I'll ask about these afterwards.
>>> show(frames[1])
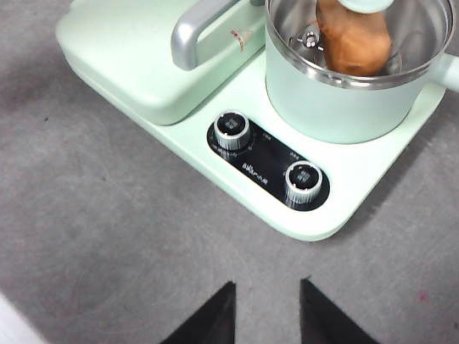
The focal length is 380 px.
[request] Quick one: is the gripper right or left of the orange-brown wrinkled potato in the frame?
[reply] left
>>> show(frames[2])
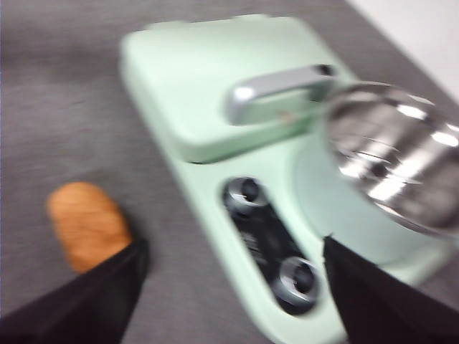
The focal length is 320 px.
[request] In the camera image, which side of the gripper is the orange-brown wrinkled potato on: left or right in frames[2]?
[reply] left
